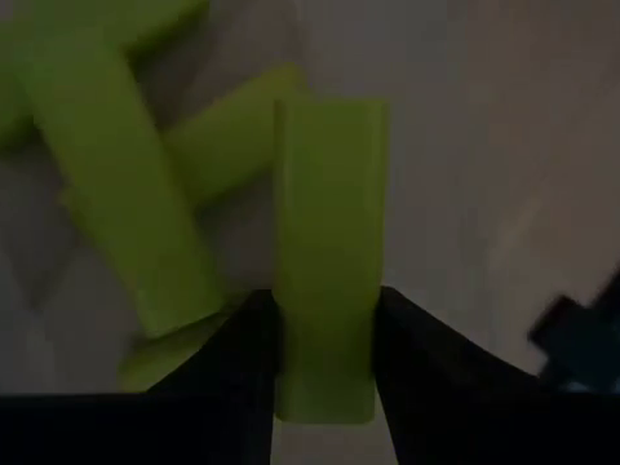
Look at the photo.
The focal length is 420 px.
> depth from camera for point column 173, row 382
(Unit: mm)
It's about 60 millimeters away.
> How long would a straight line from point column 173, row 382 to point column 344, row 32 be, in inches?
I get 4.9 inches.
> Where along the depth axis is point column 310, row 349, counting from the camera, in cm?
I'd say 9.3 centimeters.
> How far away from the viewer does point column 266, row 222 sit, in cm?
14.8 centimeters.
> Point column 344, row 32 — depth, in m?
Its depth is about 0.141 meters.
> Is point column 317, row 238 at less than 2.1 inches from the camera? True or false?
False.
